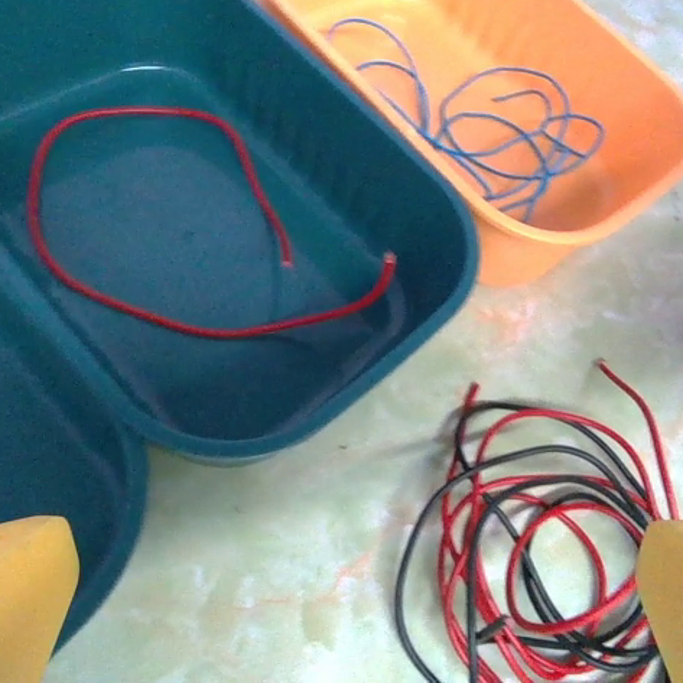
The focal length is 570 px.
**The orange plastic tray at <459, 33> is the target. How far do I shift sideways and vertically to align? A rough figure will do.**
Right: 7 centimeters, up: 6 centimeters

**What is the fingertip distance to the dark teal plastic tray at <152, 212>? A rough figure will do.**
Around 23 centimeters

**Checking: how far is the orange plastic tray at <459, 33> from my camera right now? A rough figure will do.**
Around 38 centimeters

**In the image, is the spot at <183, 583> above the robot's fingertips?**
No

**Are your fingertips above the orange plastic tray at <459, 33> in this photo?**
No

